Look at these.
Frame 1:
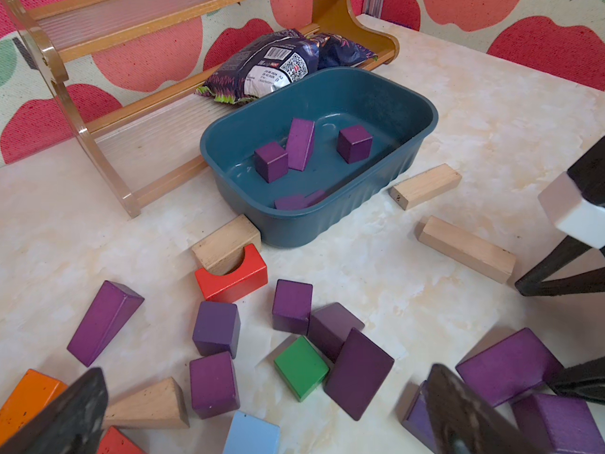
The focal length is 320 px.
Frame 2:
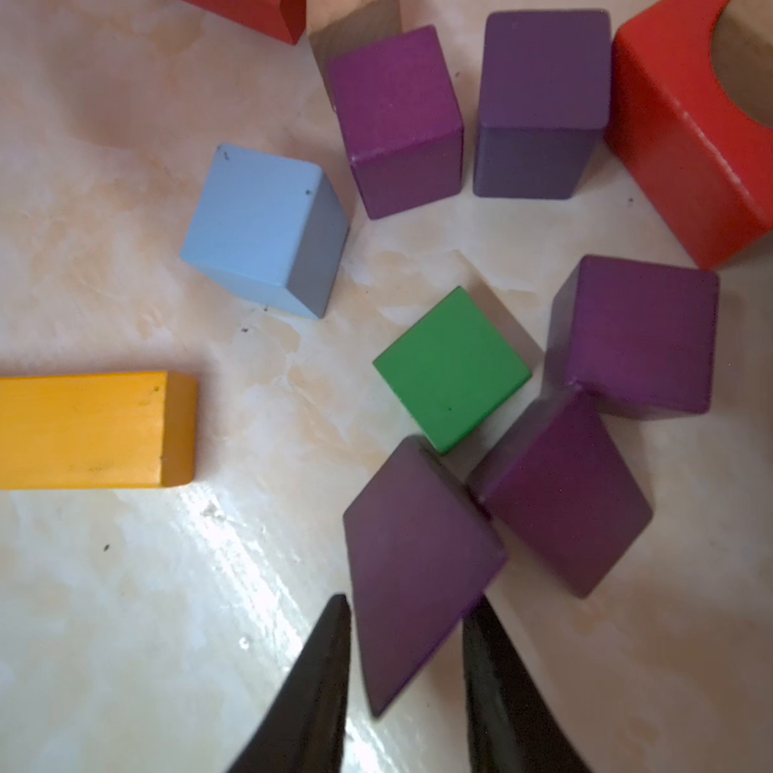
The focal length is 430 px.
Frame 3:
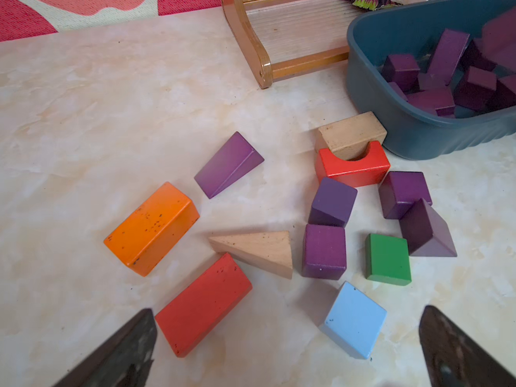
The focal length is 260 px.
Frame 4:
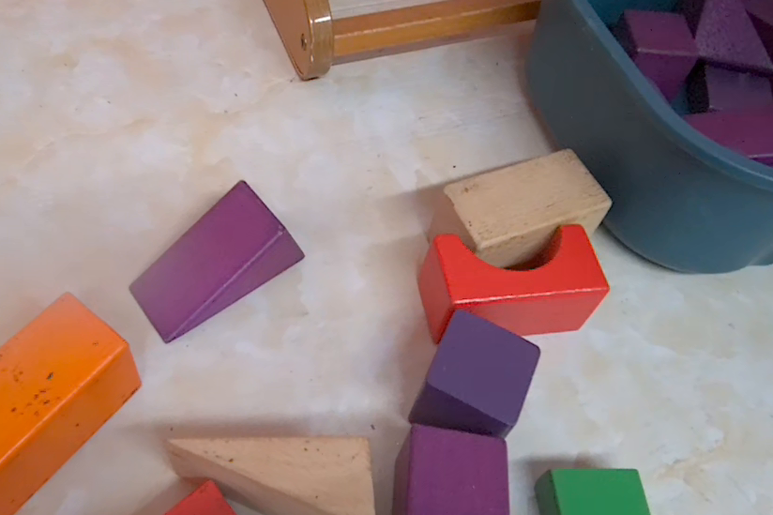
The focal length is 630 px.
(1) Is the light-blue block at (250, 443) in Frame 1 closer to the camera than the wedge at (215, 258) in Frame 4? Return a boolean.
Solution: True
